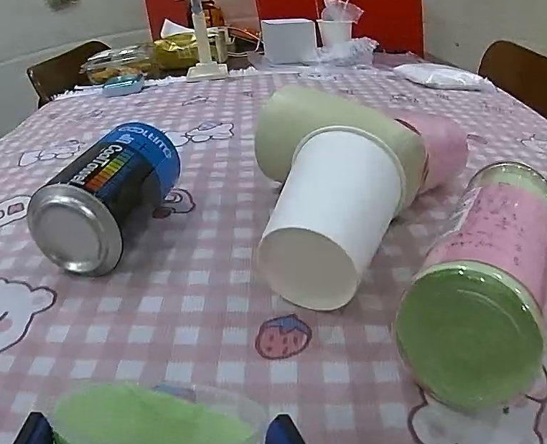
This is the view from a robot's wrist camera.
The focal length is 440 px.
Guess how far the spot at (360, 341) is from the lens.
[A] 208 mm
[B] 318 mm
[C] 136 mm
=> [A] 208 mm
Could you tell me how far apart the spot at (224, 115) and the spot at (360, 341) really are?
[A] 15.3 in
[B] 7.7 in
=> [A] 15.3 in
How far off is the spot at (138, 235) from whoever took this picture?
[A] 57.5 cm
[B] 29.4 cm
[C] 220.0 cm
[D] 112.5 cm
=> [B] 29.4 cm
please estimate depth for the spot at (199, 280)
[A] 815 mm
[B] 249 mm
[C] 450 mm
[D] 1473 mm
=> [B] 249 mm
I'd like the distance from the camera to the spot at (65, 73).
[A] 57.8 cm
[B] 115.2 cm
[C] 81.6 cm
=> [C] 81.6 cm
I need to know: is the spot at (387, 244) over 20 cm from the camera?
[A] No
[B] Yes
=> [B] Yes
